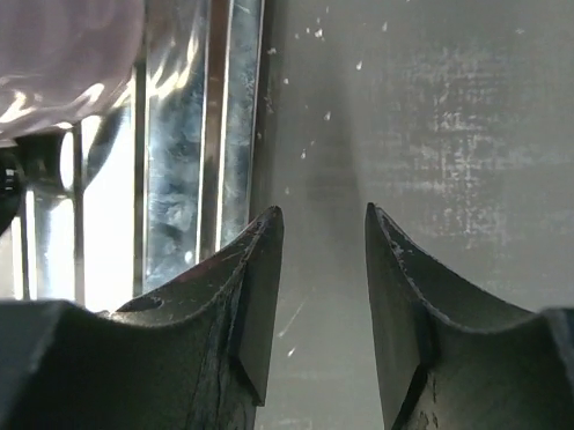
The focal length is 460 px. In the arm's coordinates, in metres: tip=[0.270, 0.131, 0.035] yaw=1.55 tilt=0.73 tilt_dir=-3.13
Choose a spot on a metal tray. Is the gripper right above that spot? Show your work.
Metal tray: at (139, 190)
Spot straight below the gripper: (326, 202)
Gap right in the image ≈ -0.069 m
Gap up in the image ≈ 0.005 m
Image right, in the arm's axes = (cos(yaw), sin(yaw)) = (cos(1.55), sin(1.55)) = (0.021, 1.000)
Image up, in the arm's axes = (-sin(yaw), cos(yaw)) = (-1.000, 0.021)
Move = gap right × image right + gap up × image up = -0.069 × (0.021, 1.000) + 0.005 × (-1.000, 0.021) = (-0.006, -0.069) m
Target = tip + move = (0.270, 0.131) + (-0.006, -0.069) = (0.264, 0.062) m
Distance to move = √((-0.006)² + (-0.069)²) = 0.069 m
Lined up (within 0.02 m)? 0.069 ≥ 0.02, so no
